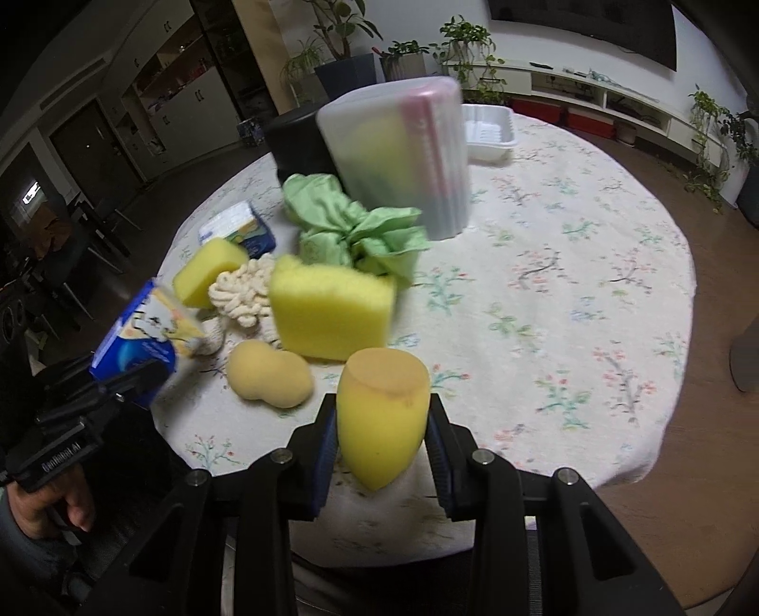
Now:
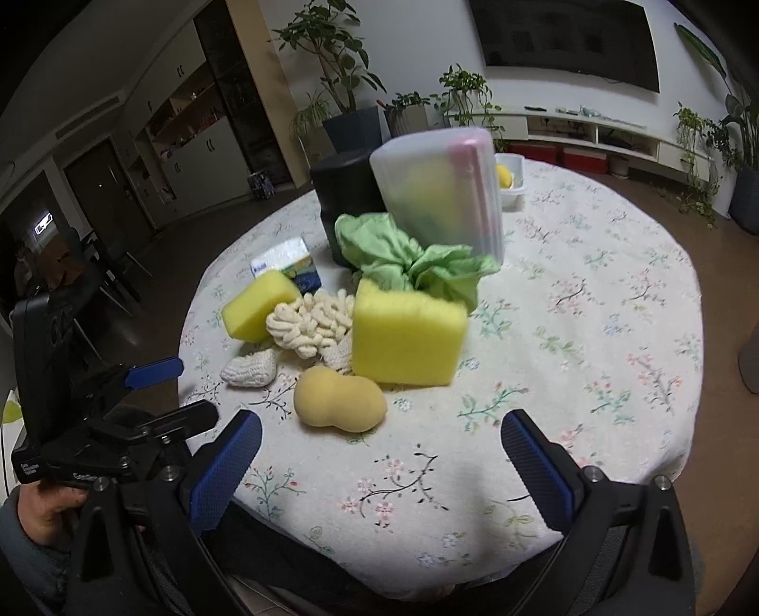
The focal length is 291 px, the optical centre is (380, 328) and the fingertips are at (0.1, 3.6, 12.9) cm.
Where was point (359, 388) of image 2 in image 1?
[283, 364]
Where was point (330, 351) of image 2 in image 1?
[267, 321]
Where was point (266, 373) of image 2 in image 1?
[212, 342]
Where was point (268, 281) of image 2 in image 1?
[210, 251]
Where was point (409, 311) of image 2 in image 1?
[325, 291]
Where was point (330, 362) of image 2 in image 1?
[266, 333]
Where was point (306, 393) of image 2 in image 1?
[235, 366]
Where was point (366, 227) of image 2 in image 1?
[306, 190]
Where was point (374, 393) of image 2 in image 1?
[299, 369]
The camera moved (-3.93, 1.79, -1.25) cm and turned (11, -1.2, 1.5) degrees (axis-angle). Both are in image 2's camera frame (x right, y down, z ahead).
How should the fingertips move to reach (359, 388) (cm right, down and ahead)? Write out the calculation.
Same point in image 1: (283, 364)
Lens distortion: small
Without the rotation = (283, 364) rotated by (-11, 1.2, -1.5) degrees = (287, 425)
Shift in x = 287 - 359 = -72 px
Pixels from centre = 287 - 380 = -93 px
Depth = (focal length × move right - pixels from centre × move ahead) / shift = (291 × (-3.93) - (-93) × (-1.25)) / (-72) = (-1143.63 - 116.25) / (-72) = -1259.88 / (-72) = 17.5 cm
Right of the camera = (x - centre x) × depth / focal length = (359 - 380) × 17.5 / 291 = -1.3 cm
Down from the camera = (y - centre y) × depth / focal length = (388 - 328) × 17.5 / 291 = 3.6 cm
From the fingertips = (right, down, depth) - fingertips = (-1.3, 3.6, 17.5) - (0.1, 3.6, 12.9) = (-1.4, 0.0, 4.6) cm
Is that point where the fingertips would close? no
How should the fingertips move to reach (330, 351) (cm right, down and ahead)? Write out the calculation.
Same point in image 1: (267, 321)
Lens distortion: too large to triangulate
Depth ≈ 20.6 cm
Right of the camera = (x - centre x) × depth / focal length = (330 - 380) × 20.6 / 291 = -3.5 cm
Down from the camera = (y - centre y) × depth / focal length = (351 - 328) × 20.6 / 291 = 1.6 cm
From the fingertips = (right, down, depth) - fingertips = (-3.5, 1.6, 20.6) - (0.1, 3.6, 12.9) = (-3.6, -2.0, 7.7) cm
Is that point where the fingertips would close? no
